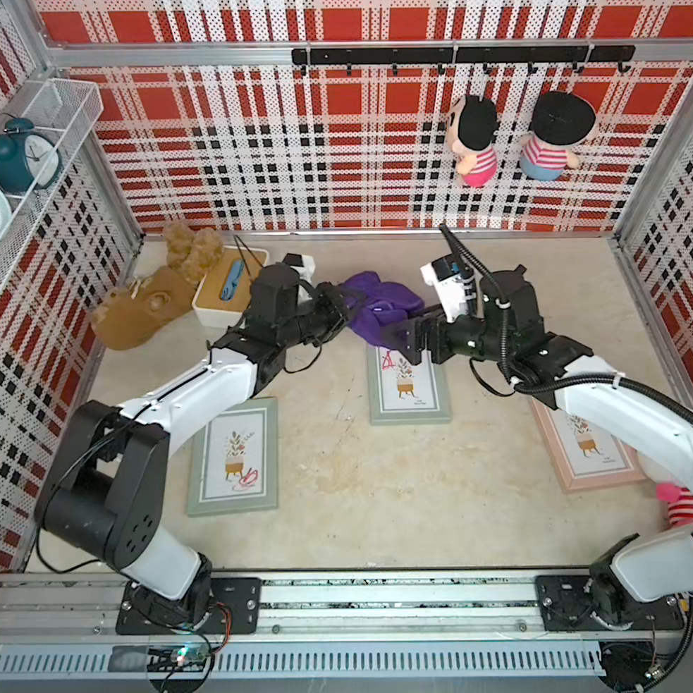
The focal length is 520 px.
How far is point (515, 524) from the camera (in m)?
0.84
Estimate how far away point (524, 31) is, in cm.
90.7
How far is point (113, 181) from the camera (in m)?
1.13
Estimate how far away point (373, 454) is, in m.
0.90
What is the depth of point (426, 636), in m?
0.73
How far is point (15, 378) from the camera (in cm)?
85.5
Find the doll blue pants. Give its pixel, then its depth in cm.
(559, 122), 94.1 cm
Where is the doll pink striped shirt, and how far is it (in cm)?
(470, 127), 96.8 cm
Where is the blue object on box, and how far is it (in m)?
(226, 294), 1.081 m
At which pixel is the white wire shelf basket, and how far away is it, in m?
(65, 110), 0.922 m
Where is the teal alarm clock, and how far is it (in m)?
(22, 158), 0.724 m
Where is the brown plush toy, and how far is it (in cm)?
(154, 300), 97.0 cm
